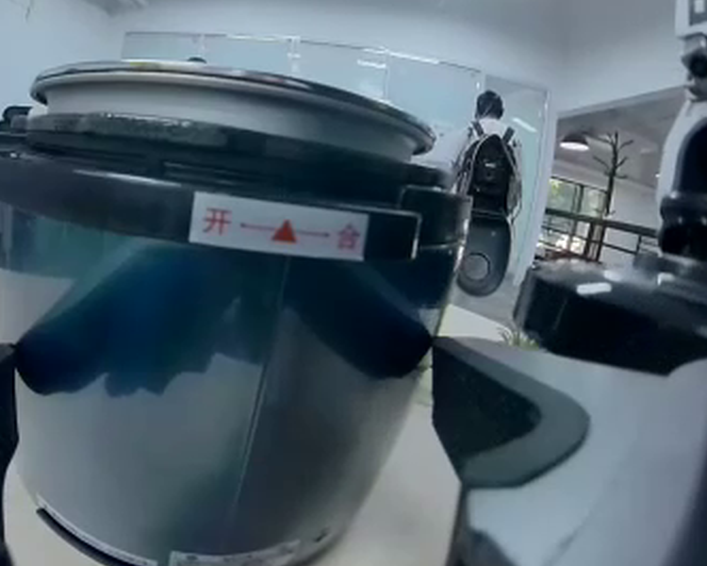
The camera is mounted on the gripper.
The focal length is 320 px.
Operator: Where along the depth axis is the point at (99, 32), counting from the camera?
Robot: Around 2.206m
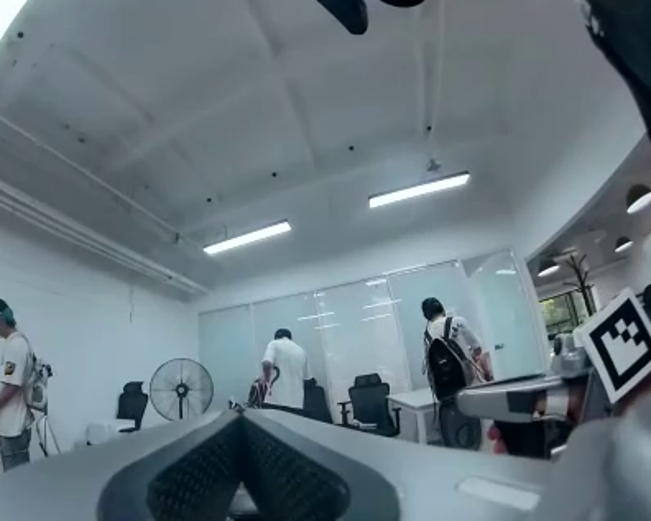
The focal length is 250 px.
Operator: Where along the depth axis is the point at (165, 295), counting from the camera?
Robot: Around 3.612m
